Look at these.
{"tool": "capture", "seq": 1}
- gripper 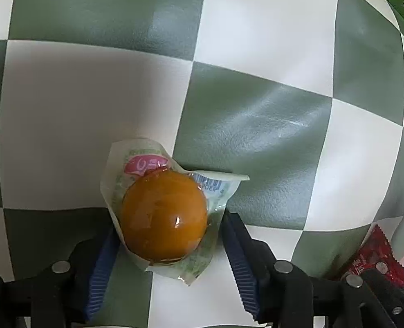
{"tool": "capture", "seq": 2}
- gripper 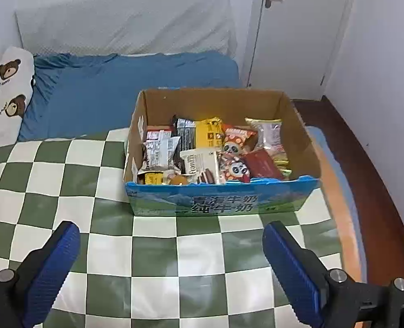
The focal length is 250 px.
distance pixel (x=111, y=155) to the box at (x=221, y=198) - 24.2 centimetres.
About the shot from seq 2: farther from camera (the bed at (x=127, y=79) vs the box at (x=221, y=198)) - The bed.
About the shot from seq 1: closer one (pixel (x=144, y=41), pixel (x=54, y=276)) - Pixel (x=54, y=276).
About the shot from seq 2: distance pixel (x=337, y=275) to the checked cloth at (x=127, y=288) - 34.9 centimetres.
